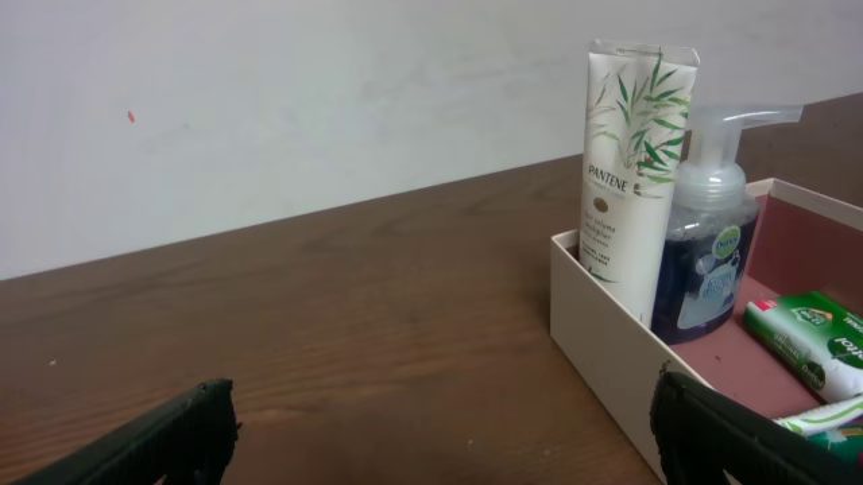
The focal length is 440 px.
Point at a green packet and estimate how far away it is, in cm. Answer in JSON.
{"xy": [801, 324], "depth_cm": 28.7}
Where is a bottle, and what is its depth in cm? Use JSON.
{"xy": [715, 210], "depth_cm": 27.2}
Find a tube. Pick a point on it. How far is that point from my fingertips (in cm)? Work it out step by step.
Where the fingertips would meet: pixel (430, 398), depth ≈ 9.5 cm
Tube: pixel (642, 74), depth ≈ 21.5 cm
Ahead = object depth - fingertip depth = 21.5 - 9.5 = 12.0 cm
Right of the fingertips ≈ 10.3 cm
Down from the fingertips ≈ -11.7 cm
Distance = √(ahead² + right² + down²) = √(12.0² + 10.3² + (-11.7)²) = 19.7 cm
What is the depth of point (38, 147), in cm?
50.2
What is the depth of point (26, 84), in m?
0.472
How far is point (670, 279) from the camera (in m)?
0.290
